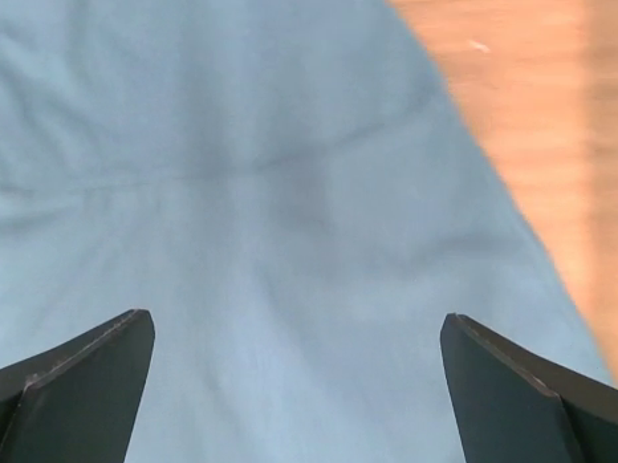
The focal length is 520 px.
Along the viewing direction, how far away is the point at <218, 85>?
278 millimeters
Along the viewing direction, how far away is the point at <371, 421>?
283 millimeters
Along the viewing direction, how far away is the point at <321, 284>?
281 millimeters
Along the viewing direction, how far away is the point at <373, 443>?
283 millimeters
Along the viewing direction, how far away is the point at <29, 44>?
281 millimeters
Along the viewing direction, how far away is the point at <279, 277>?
282 millimeters
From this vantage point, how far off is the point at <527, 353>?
109 millimeters
